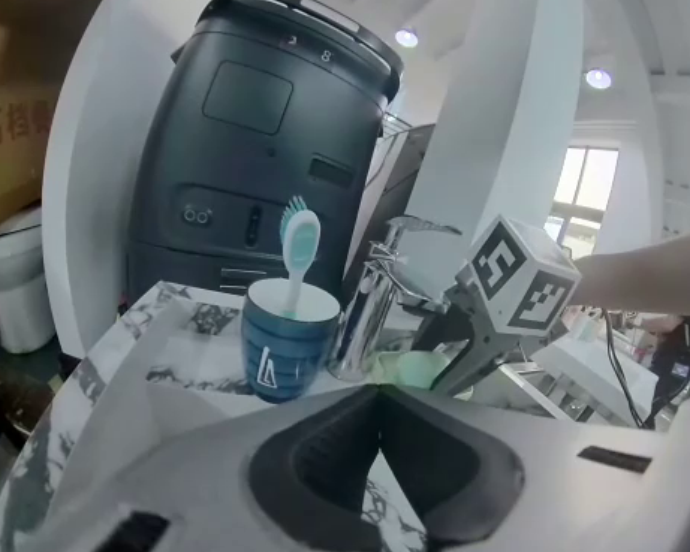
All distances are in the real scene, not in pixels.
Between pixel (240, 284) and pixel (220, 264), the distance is 6.4 cm.
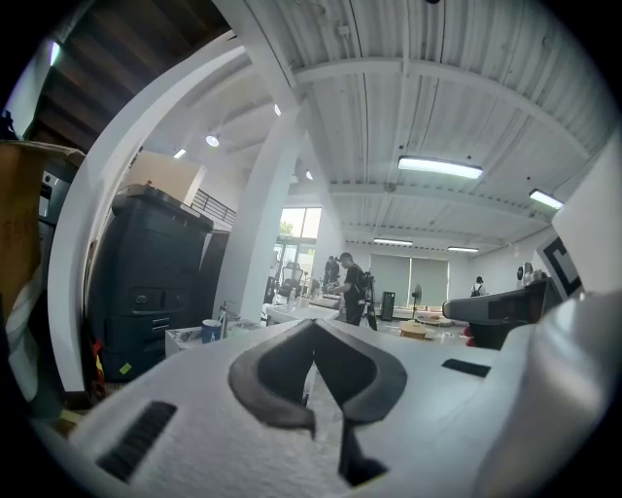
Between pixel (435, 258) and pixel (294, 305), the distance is 597.9 cm.
